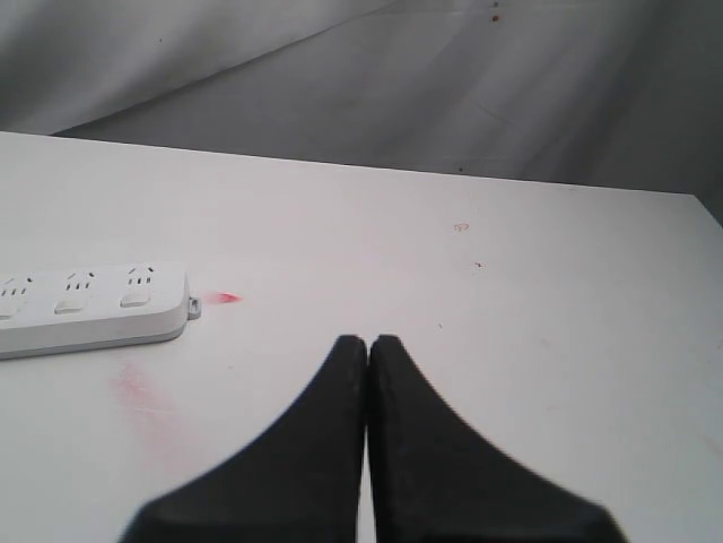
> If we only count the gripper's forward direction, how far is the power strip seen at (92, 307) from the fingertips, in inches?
The power strip seen at (92, 307) is 9.8 in ahead.
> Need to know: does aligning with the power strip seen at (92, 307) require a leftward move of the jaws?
Yes
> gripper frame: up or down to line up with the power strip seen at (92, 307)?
To aim directly at the power strip seen at (92, 307), the end effector must shift, in its own frame, down.
